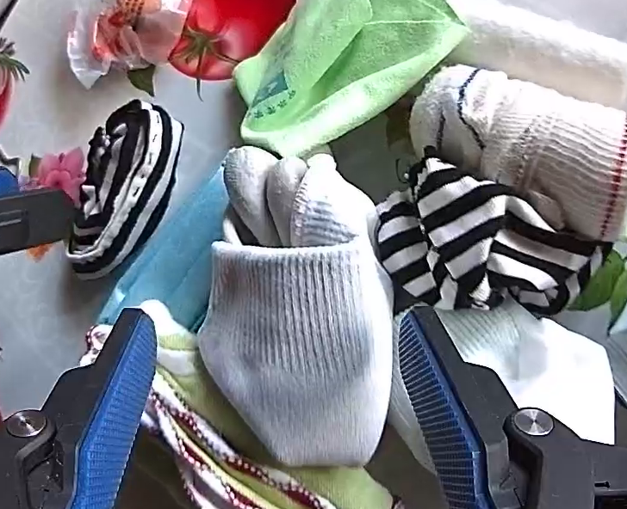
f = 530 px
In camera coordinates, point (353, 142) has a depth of 20.2 cm.
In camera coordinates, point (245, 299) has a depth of 14.3 cm.
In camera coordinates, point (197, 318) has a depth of 17.5 cm.
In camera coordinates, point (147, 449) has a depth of 16.6 cm.
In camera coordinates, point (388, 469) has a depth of 18.4 cm.
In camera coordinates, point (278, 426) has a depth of 14.0 cm.
